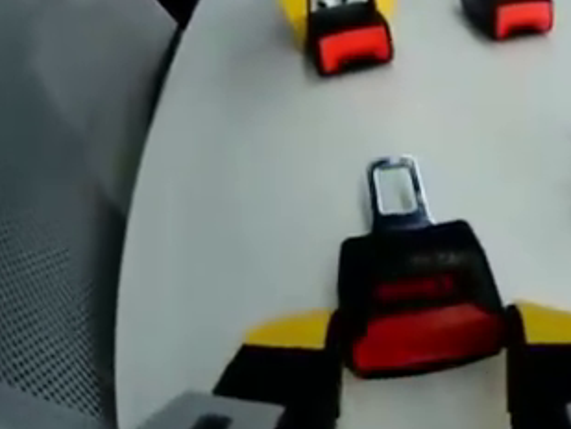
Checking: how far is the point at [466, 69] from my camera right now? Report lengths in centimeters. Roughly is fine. Somewhere near 20 centimeters.
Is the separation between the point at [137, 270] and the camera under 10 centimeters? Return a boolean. false
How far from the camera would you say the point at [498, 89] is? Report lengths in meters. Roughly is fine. About 0.19 meters from the camera.
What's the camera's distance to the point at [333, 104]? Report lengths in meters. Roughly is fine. 0.22 meters or so.
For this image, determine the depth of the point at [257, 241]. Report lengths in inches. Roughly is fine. Roughly 7 inches.
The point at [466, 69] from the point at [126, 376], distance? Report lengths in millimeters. Approximately 247 millimeters.
